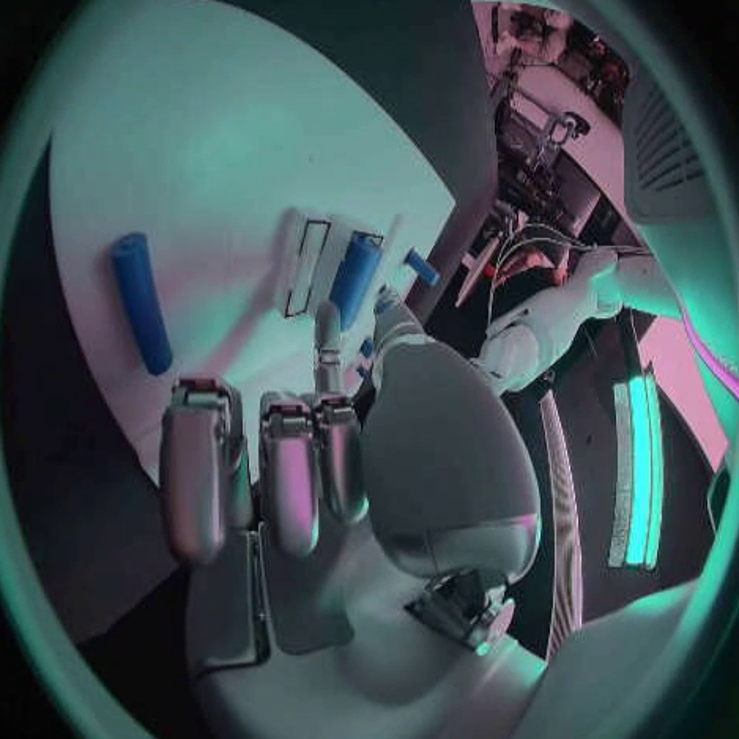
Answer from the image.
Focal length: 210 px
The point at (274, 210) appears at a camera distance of 91 millimeters.
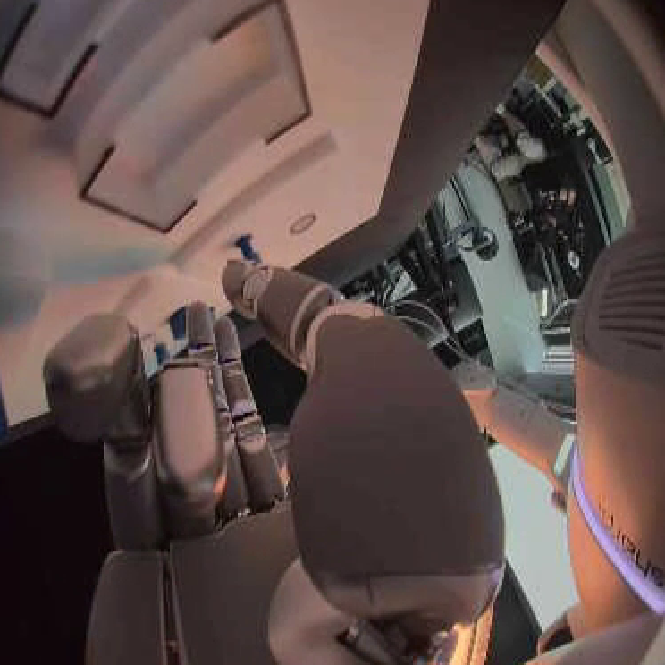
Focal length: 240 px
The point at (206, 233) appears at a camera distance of 122 millimeters.
